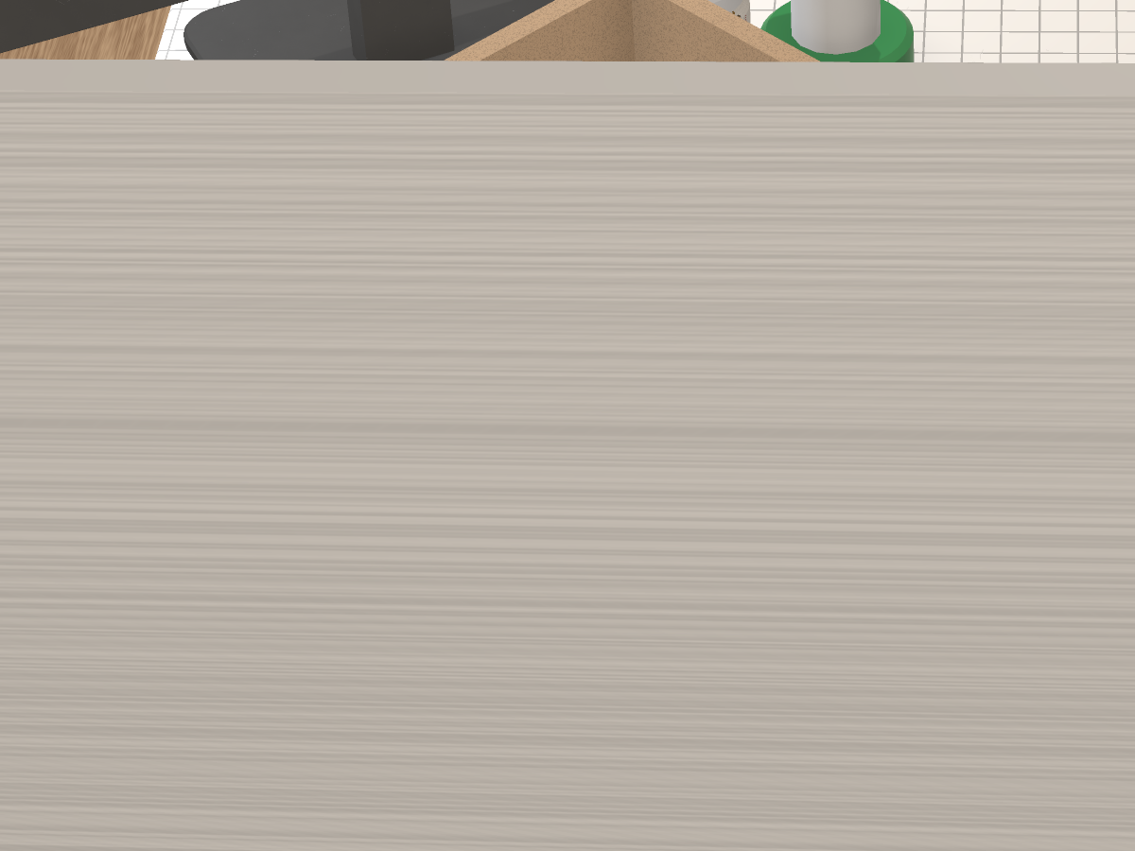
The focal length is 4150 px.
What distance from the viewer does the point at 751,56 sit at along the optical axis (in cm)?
206.7

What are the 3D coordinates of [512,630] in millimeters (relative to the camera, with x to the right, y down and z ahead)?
(-22, 80, 1631)

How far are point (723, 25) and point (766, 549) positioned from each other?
0.546 m

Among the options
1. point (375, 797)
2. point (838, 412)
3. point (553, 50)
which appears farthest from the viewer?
point (553, 50)

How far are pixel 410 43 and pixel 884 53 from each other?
0.919ft

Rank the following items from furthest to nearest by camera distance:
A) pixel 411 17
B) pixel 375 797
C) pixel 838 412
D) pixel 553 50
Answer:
pixel 411 17
pixel 553 50
pixel 375 797
pixel 838 412

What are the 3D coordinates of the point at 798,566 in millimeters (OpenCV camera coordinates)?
(89, 54, 1597)

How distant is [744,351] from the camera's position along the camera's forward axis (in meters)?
1.533

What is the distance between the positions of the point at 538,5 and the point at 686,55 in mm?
390

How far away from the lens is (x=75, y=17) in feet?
7.761

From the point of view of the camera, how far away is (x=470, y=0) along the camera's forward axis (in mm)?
2496

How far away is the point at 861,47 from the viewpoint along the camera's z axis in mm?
2385

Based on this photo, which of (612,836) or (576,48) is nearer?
(612,836)

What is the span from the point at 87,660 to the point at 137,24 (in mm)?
2126

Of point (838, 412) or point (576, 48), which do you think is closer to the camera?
point (838, 412)

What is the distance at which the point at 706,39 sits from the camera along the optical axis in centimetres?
209.1

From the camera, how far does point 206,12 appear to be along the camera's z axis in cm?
250.2

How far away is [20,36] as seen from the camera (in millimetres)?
2358

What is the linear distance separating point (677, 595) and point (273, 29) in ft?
3.112

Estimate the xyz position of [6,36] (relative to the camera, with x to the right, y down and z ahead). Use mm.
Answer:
(-318, -221, 2354)

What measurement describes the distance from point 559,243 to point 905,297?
0.418ft

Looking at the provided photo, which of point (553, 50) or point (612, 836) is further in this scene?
point (553, 50)

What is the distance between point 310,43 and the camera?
8.104 ft
